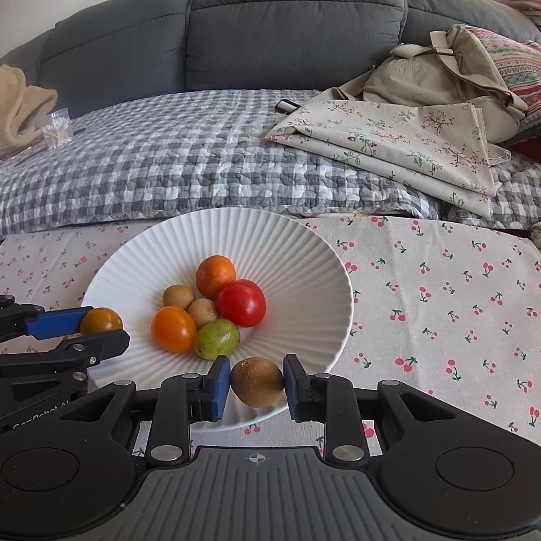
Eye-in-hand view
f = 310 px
**Question:** To protect a centred gripper from the olive-yellow tomato near (100, 321), on which side should a bumper pad go, left or right?
A) right
B) left
**Answer:** B

**Question:** Which of the cotton-swab packet near (57, 129) or the orange tomato near (174, 329) would a ball rolled straight from the camera at constant speed take longer to hit, if aimed at each in turn?
A) the orange tomato
B) the cotton-swab packet
**Answer:** B

**Question:** If a visual-servo error is the red tomato near (240, 302)'s pixel position minus the olive-yellow tomato near (100, 321)'s, does the x part of that error point right or left?
A) right
B) left
**Answer:** A

**Question:** If the arm picks up objects in order from the left of the image to the right, which does it grab first, the orange tomato near (174, 329) or the cotton-swab packet near (57, 129)?
A) the orange tomato
B) the cotton-swab packet
**Answer:** B

**Question:** If the cotton-swab packet near (57, 129) is ranked as more distant from the camera than the brown kiwi, is that ranking correct or wrong?
A) wrong
B) correct
**Answer:** B

**Question:** If the arm must grab whichever item is horizontally nearer the left edge of the image, which does it take, the cotton-swab packet near (57, 129) or the orange citrus?
A) the orange citrus
B) the cotton-swab packet
**Answer:** B

